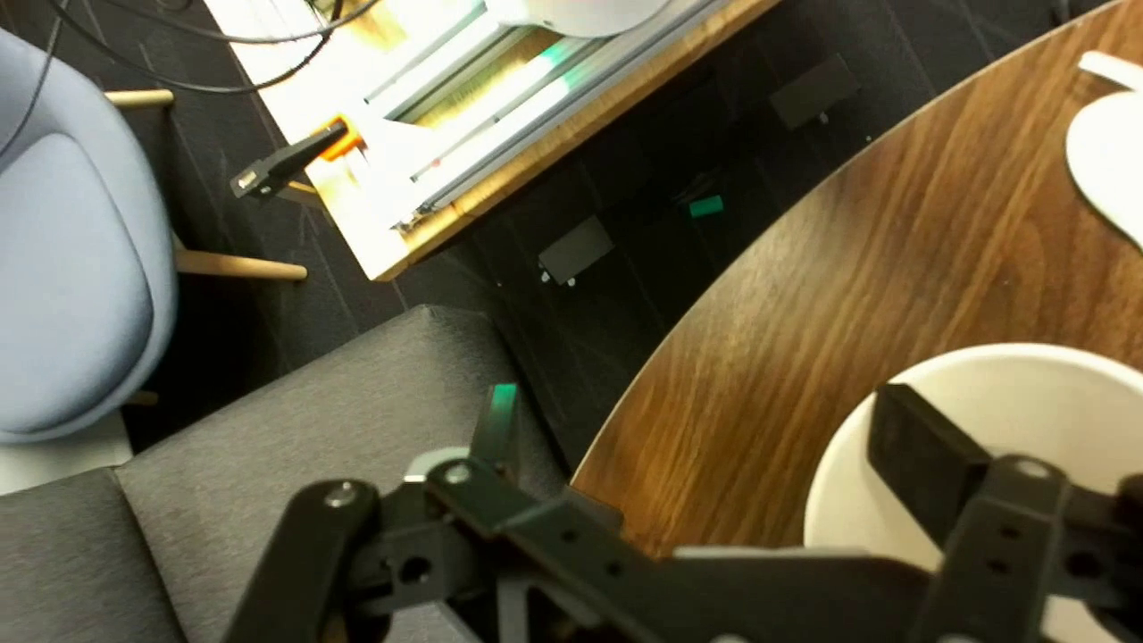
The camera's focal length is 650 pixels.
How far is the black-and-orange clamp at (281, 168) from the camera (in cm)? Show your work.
Physical size ≈ 10.7 cm
Edges: (235, 195), (353, 127)
Size in pixels = √((353 − 235)² + (195 − 127)²) = 136 px
Distance = focal length × physical size / size in pixels = 650 × 10.7 / 136 = 51.1 cm
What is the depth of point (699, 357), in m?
0.257
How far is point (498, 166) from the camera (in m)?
0.521
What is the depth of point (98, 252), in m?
1.094
